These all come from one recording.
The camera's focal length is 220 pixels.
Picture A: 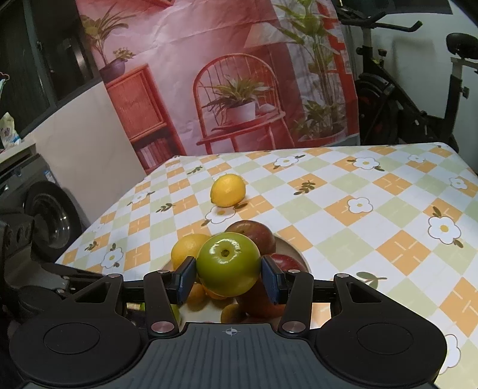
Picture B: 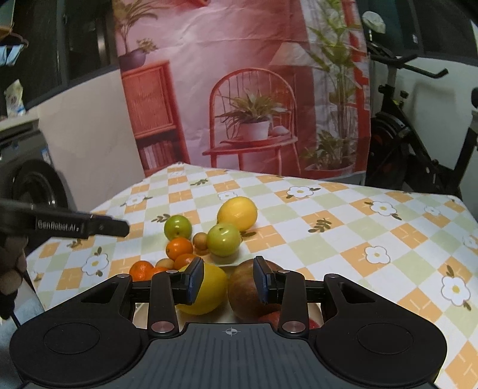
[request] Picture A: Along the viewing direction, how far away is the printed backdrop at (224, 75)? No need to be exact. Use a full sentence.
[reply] From where the picture was taken, the printed backdrop at (224, 75) is about 86cm away.
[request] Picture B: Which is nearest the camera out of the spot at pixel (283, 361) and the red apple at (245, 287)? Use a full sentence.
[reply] For the spot at pixel (283, 361) versus the red apple at (245, 287), closer to the camera is the spot at pixel (283, 361).
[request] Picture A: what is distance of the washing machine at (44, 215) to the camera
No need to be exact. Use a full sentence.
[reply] The image puts the washing machine at (44, 215) at a depth of 101cm.
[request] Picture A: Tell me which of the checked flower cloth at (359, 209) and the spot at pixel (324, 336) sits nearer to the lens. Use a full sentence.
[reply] When the checked flower cloth at (359, 209) and the spot at pixel (324, 336) are compared by distance to the camera, the closer is the spot at pixel (324, 336).
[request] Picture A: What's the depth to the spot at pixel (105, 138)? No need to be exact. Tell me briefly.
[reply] The spot at pixel (105, 138) sits 112cm from the camera.
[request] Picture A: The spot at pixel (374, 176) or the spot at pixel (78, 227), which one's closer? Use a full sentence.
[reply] Of the spot at pixel (78, 227) and the spot at pixel (374, 176), nearest the camera position is the spot at pixel (374, 176).
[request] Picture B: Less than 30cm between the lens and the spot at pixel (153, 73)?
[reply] No
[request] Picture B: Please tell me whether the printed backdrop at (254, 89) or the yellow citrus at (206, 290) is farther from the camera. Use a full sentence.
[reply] For the printed backdrop at (254, 89) versus the yellow citrus at (206, 290), the deeper object is the printed backdrop.
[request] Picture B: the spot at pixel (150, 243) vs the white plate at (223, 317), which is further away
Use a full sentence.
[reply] Ranking the spot at pixel (150, 243) and the white plate at (223, 317) by depth, the farther comes out as the spot at pixel (150, 243).
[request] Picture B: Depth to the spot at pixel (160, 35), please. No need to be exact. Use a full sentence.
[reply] The range from the camera to the spot at pixel (160, 35) is 67cm.
